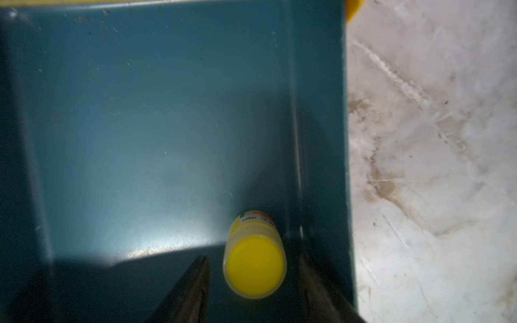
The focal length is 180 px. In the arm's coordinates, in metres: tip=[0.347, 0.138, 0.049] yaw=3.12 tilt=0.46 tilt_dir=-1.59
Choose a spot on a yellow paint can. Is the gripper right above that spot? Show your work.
Yellow paint can: at (254, 260)
Where the gripper would land: (255, 263)
Error right in the picture ≈ -0.001 m
Error up in the picture ≈ 0.002 m
Picture right, in the arm's axes = (cos(yaw), sin(yaw)) = (cos(3.12), sin(3.12)) = (-1.000, 0.022)
Picture up, in the arm's axes = (-sin(yaw), cos(yaw)) = (-0.022, -1.000)
Move = error right · picture right + error up · picture up = -0.001 · (-1.000, 0.022) + 0.002 · (-0.022, -1.000) = (0.001, -0.002) m
New position = tip + move = (0.347, 0.138) + (0.001, -0.002) = (0.348, 0.136) m
Length of the move = √(0.001² + (-0.002)²) = 0.002 m
Lined up (within 0.02 m)? 0.002 < 0.02, so yes
